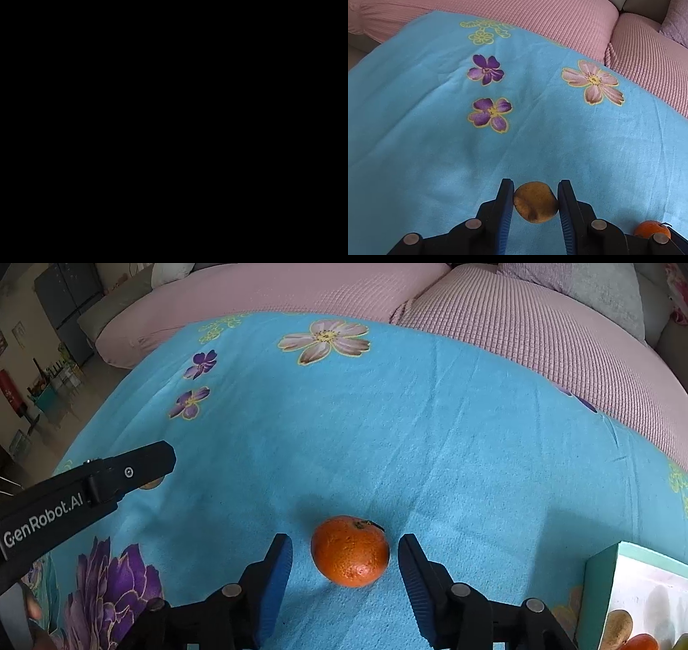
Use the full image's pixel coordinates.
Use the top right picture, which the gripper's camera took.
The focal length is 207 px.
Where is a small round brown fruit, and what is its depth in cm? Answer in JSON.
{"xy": [535, 202], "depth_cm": 10.9}
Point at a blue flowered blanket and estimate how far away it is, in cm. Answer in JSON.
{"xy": [496, 149], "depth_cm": 17.4}
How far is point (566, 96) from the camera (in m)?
0.23
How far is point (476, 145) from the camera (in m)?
0.17
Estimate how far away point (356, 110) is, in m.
0.15
